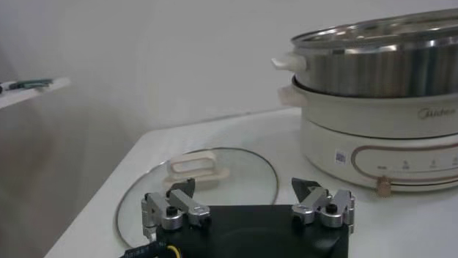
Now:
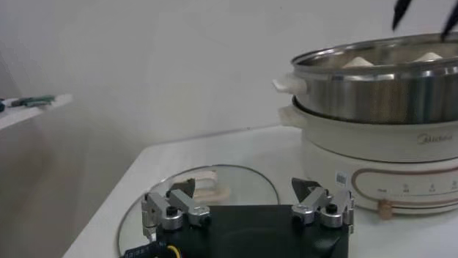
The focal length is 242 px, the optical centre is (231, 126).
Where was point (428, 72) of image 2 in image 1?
[432, 42]
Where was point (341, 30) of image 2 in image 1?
[343, 11]
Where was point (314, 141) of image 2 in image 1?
[313, 120]
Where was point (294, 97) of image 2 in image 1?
[294, 77]
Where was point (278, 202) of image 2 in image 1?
[277, 186]
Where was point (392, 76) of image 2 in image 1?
[394, 47]
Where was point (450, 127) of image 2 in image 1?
[453, 100]
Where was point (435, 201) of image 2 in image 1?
[435, 178]
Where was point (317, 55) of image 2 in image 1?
[318, 35]
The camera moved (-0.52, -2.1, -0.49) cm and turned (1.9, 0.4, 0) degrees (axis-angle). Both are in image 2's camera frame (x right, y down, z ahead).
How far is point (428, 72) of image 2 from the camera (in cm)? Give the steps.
Same point in image 1: (432, 42)
Lens distortion: small
Corrected for the turn = (432, 42) rotated by (-1.9, -0.4, 0) degrees = (427, 51)
Parallax in y = 51 - 72 = -21 px
Pixels from centre = 51 - 126 = -75 px
Depth = (focal length × move down - pixels from centre × move ahead) / parallax = (242 × (-2.1) - (-75) × (-0.49)) / (-21) = (-508.2 - 36.75) / (-21) = -544.95 / (-21) = 26.0 cm
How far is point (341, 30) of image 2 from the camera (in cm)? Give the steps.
Same point in image 1: (343, 11)
Lens distortion: small
Corrected for the turn = (343, 11) rotated by (-1.9, -0.4, 0) degrees = (339, 21)
Parallax in y = 21 - 30 = -9 px, too small to triangulate
Estimated depth ≈ 63.5 cm
